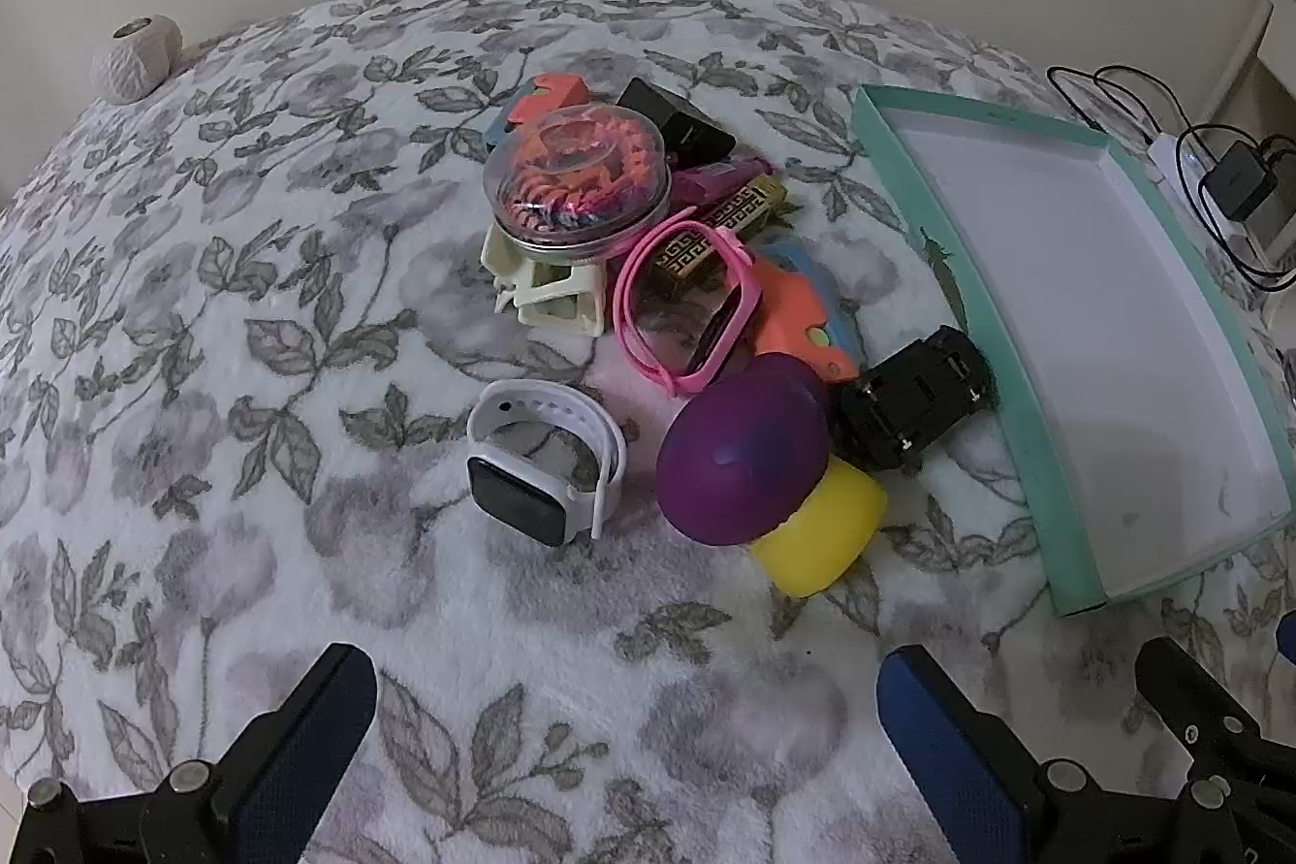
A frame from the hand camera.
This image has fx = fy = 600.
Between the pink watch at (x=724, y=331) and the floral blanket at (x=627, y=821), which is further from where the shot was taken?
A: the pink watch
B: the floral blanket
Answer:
A
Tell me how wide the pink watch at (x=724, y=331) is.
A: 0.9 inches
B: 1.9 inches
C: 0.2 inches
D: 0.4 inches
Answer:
B
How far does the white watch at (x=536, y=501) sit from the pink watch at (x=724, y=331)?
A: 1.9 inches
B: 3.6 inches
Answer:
B
